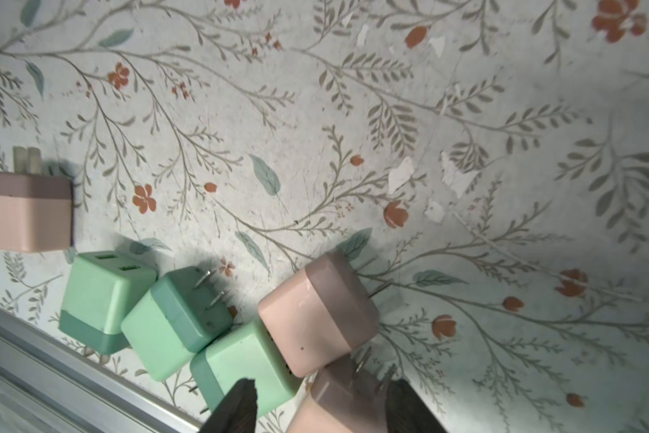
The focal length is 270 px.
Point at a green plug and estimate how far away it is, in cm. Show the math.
Location: (248, 370)
Opposite edges: (205, 401), (279, 351)
Size in pixels = √((279 − 205)² + (401 − 351)²) = 89 px
Physical size ≈ 4.6 cm
Distance from the camera = focal length × physical size ÷ size in pixels = 270 × 4.6 ÷ 89 = 14.0 cm
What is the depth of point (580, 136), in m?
0.117
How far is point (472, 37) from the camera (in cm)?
12.5
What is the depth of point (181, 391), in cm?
17.3
